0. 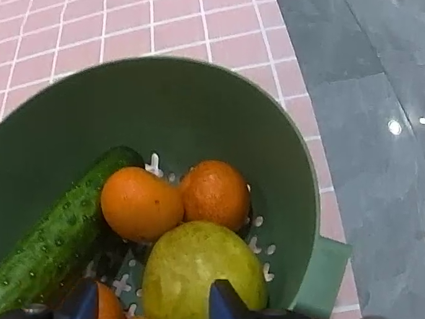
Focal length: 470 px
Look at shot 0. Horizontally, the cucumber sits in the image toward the left.
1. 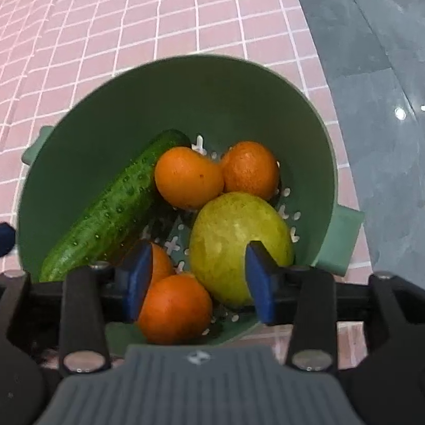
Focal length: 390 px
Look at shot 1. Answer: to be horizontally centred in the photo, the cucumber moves right.
